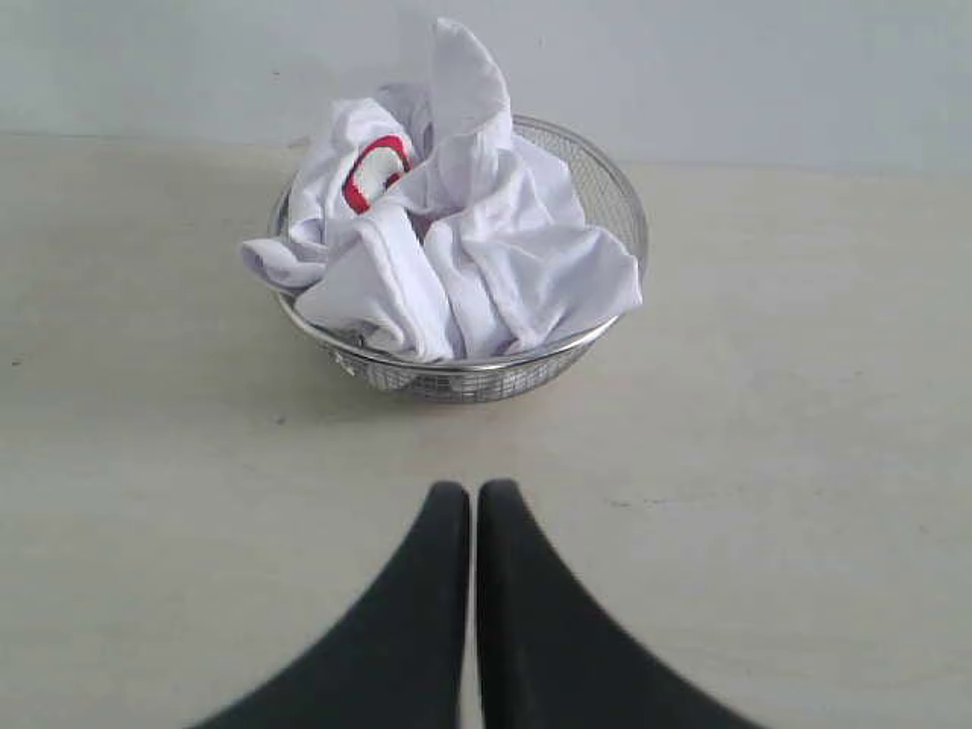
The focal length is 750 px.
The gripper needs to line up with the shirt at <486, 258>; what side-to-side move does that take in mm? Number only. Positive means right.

+4

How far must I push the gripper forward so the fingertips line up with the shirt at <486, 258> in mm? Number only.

236

